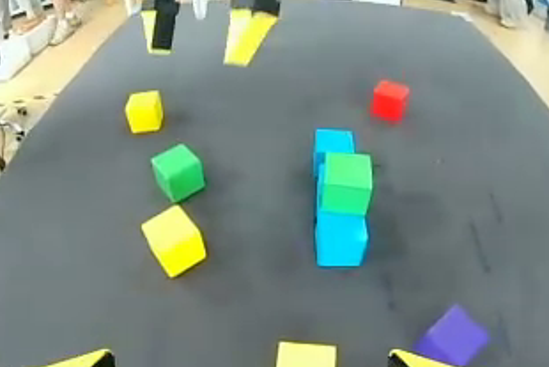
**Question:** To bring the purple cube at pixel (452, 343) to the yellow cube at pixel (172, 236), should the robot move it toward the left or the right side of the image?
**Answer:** Left

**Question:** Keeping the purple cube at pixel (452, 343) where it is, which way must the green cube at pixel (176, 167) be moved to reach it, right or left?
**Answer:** Right

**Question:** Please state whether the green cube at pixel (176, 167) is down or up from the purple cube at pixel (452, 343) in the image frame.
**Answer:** Up

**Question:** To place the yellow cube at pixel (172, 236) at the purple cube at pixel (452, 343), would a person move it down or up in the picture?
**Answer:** Down

